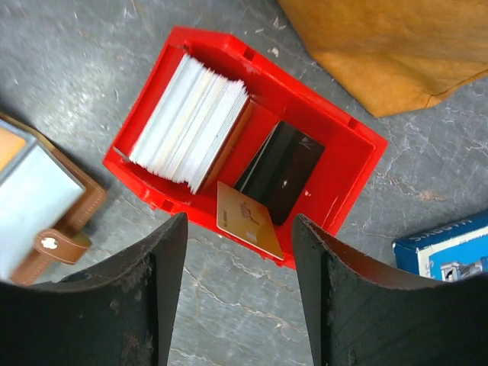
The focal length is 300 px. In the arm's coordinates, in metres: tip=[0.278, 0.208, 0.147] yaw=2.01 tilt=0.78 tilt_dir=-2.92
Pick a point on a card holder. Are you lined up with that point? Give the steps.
Card holder: pixel (62, 243)
Spot straight below the gripper: (211, 188)
Error right in the picture ≈ -0.113 m
Error up in the picture ≈ -0.034 m
Picture right, in the arm's axes = (cos(yaw), sin(yaw)) = (cos(2.01), sin(2.01)) = (-0.425, 0.905)
Picture up, in the arm's axes = (-sin(yaw), cos(yaw)) = (-0.905, -0.425)
Move = error right * picture right + error up * picture up = -0.113 * (-0.425, 0.905) + (-0.034) * (-0.905, -0.425) = (0.079, -0.088) m
New position = tip + move = (0.278, 0.208) + (0.079, -0.088) = (0.357, 0.120) m
Distance to move = sqrt(0.079^2 + (-0.088)^2) = 0.118 m
Lined up (within 0.02 m)? 0.118 >= 0.02, so no
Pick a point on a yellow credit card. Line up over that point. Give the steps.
Yellow credit card: pixel (242, 217)
Spot straight below the gripper: (211, 188)
Error right in the picture ≈ 0.020 m
Error up in the picture ≈ -0.018 m
Picture right, in the arm's axes = (cos(yaw), sin(yaw)) = (cos(2.01), sin(2.01)) = (-0.425, 0.905)
Picture up, in the arm's axes = (-sin(yaw), cos(yaw)) = (-0.905, -0.425)
Move = error right * picture right + error up * picture up = 0.020 * (-0.425, 0.905) + (-0.018) * (-0.905, -0.425) = (0.008, 0.026) m
New position = tip + move = (0.278, 0.208) + (0.008, 0.026) = (0.286, 0.234) m
Distance to move = sqrt(0.008^2 + 0.026^2) = 0.027 m
Lined up to begin with (within 0.02 m)? 0.027 >= 0.02, so no
